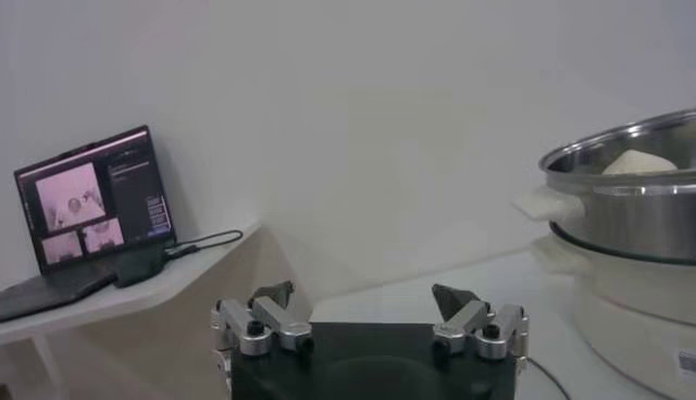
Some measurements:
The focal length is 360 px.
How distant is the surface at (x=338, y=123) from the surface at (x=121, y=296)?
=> I get 46.3 cm.
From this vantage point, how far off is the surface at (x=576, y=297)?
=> 40.5 cm from the camera.
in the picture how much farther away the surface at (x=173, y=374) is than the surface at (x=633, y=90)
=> The gap is 23.9 cm.
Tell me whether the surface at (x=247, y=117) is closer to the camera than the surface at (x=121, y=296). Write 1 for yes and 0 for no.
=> 0
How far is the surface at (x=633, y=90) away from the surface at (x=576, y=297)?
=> Looks like 45.0 cm.
